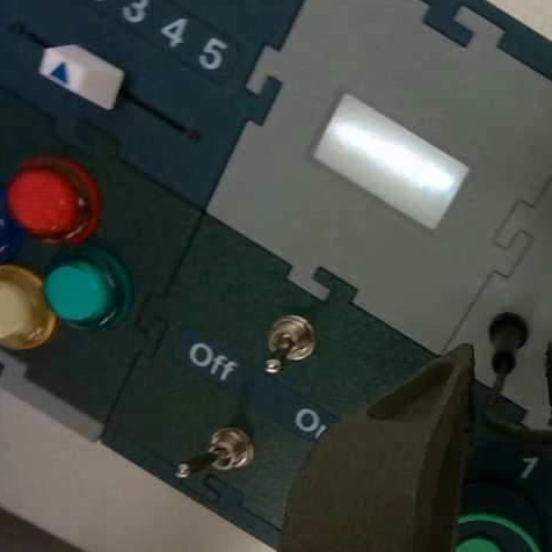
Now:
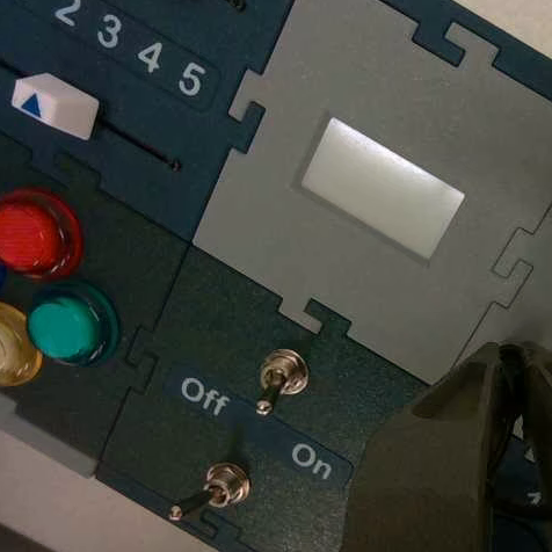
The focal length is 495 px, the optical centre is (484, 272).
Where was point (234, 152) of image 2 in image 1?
[250, 124]
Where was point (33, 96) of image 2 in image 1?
[62, 65]
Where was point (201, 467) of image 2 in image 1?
[206, 431]
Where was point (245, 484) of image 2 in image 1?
[249, 448]
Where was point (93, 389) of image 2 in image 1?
[103, 353]
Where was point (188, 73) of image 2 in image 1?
[209, 48]
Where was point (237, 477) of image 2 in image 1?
[241, 441]
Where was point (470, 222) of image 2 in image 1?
[473, 194]
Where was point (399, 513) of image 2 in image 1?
on the gripper
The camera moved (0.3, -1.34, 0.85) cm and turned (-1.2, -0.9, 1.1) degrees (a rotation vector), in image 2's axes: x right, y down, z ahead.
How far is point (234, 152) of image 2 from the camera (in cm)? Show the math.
Same point in image 1: (250, 124)
Lens distortion: small
Without the rotation = (250, 124) rotated by (1.2, 0.9, -1.1) degrees = (255, 118)
Disparity in y = 118 - 152 = -34 px
Pixels from centre = 118 - 272 = -154 px
Depth = (focal length × move down - pixels from centre × move ahead) / disparity = (495 × (-1.34) - (-154) × 0.85) / (-34) = (-663.3 - (-130.9)) / (-34) = -532.4 / (-34) = 15.7 cm
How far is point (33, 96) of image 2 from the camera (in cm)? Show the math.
Same point in image 1: (62, 65)
Lens distortion: too large to triangulate
Estimated depth ≈ 14.7 cm
